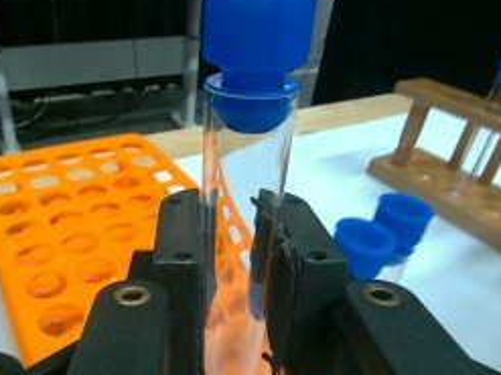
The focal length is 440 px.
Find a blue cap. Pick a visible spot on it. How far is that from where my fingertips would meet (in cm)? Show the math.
Where the fingertips would meet: pixel (226, 242), depth ≈ 11.4 cm
Blue cap: pixel (364, 238), depth ≈ 12.2 cm
Ahead = object depth - fingertip depth = 12.2 - 11.4 = 0.8 cm
Right of the fingertips ≈ 3.9 cm
Down from the fingertips ≈ -0.1 cm
Total distance = √(ahead² + right² + down²) = √(0.8² + 3.9² + (-0.1)²) = 4.0 cm
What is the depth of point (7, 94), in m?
1.536
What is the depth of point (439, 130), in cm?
50.4
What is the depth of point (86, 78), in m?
1.684
